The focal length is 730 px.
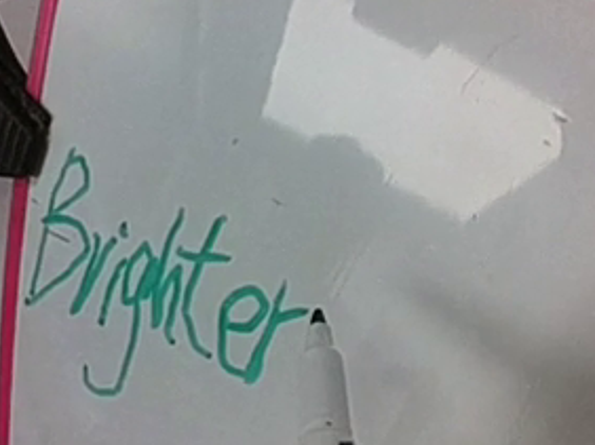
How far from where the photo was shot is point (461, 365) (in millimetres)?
161

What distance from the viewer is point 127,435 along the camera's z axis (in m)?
0.20

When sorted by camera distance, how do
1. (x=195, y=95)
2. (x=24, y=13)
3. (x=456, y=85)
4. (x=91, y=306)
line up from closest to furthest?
(x=456, y=85)
(x=195, y=95)
(x=91, y=306)
(x=24, y=13)

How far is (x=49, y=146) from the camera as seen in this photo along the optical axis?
19.9 centimetres

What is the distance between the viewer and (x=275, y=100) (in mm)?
169

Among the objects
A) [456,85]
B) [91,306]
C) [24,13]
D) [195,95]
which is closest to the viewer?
[456,85]

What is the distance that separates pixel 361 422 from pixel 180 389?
0.05 m

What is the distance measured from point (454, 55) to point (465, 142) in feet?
0.06

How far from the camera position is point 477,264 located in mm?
156

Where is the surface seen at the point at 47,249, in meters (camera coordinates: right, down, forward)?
(-0.073, 0.008, 0.205)

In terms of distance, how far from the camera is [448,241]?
15.7 cm

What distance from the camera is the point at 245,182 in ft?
0.58

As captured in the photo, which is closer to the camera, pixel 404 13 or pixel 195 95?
pixel 404 13

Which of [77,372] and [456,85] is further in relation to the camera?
[77,372]

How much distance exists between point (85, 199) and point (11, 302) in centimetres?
4.7

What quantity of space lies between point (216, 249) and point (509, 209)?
7.3 centimetres

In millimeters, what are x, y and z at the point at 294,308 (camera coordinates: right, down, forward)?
(-1, 21, 176)

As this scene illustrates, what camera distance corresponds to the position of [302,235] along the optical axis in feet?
0.56

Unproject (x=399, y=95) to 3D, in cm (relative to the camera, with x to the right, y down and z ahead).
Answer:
(2.2, -2.8, 15.7)

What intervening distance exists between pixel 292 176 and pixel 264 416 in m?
0.06

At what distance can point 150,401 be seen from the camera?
0.20m

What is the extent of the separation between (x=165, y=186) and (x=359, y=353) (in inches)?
2.55

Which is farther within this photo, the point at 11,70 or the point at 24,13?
the point at 24,13
